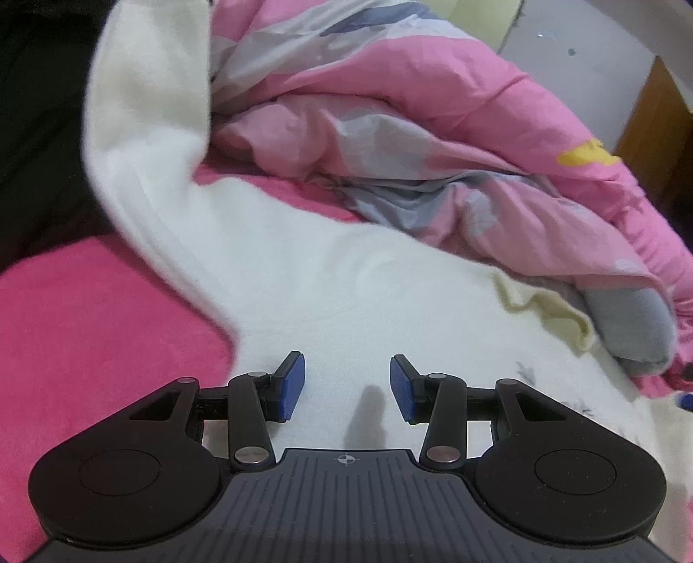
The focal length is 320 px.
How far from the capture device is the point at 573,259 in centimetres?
29.2

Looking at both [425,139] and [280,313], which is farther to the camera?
[425,139]

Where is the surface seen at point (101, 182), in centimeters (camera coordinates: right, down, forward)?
(-16.6, -7.1, 16.5)

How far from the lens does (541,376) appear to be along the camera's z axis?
0.246 m

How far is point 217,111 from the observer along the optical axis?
0.335m

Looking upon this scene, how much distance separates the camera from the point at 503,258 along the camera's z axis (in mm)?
335

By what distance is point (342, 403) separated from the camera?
0.513 ft

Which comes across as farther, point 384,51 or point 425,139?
point 425,139

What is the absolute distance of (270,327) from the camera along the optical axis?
6.97 inches

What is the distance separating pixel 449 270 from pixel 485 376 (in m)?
0.131

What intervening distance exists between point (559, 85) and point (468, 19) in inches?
30.72

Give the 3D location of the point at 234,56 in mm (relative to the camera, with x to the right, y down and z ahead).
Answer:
(-118, -242, 265)

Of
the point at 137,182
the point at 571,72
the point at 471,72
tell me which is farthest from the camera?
the point at 571,72

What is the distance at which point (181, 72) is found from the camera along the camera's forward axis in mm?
208

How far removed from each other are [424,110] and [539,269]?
0.711 ft

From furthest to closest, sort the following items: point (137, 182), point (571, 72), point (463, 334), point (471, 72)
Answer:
point (571, 72) → point (471, 72) → point (463, 334) → point (137, 182)

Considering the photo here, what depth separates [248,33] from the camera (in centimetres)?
25.0

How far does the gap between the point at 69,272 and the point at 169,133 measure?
145 mm

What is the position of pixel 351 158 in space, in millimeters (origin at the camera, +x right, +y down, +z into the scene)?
(4, -139, 333)

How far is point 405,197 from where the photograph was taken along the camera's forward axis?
0.360 meters

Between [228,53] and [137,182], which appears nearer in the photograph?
[137,182]

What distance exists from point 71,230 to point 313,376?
0.635 feet

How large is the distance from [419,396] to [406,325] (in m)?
0.124
